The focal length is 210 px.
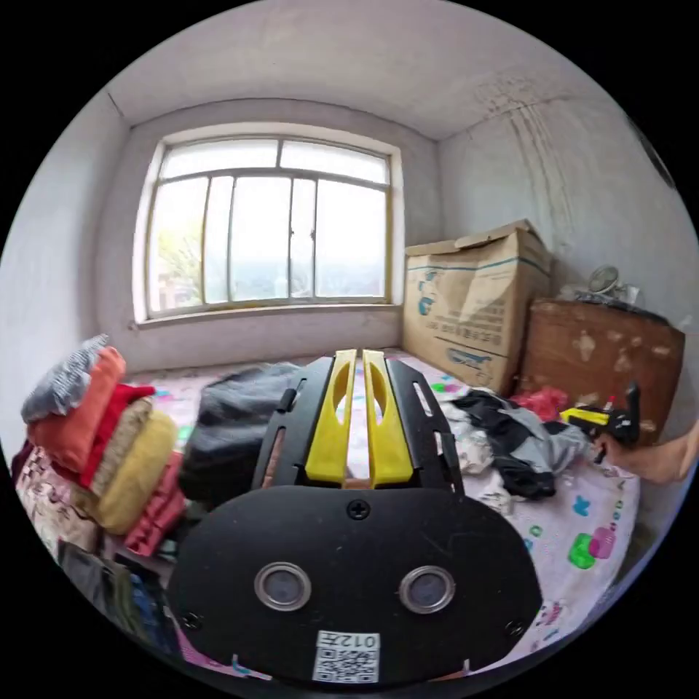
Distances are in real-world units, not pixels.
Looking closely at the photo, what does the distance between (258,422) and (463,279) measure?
4.738 feet

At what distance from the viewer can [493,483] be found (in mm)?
451

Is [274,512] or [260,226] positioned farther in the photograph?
[260,226]

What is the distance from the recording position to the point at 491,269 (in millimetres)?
1013

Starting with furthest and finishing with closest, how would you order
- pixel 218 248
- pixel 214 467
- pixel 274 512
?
pixel 218 248, pixel 214 467, pixel 274 512

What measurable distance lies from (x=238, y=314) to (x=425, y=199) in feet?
7.099

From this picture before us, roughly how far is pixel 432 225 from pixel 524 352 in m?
1.614

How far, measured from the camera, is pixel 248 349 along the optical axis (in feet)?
5.292

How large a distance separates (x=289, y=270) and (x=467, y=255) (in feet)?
4.794

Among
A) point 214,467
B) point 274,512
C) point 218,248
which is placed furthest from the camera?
point 218,248

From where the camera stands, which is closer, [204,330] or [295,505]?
[295,505]

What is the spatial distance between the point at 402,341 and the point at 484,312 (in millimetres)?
983

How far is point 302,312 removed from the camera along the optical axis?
167.7cm

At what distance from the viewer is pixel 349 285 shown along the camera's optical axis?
76.76 inches

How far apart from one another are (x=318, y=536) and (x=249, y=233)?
6.721 ft

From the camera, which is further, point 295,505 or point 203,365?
point 203,365

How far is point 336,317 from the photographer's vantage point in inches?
70.46

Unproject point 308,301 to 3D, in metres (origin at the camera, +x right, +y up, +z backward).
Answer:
(-0.397, 0.504, -1.812)

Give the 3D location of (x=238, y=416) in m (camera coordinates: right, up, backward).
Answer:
(-0.185, -0.097, -0.297)

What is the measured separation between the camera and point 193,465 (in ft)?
0.748

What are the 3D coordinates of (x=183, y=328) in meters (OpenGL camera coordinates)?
(-1.402, 0.236, -1.367)

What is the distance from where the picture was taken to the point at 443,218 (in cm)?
183.1

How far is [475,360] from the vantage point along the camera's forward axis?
3.826ft
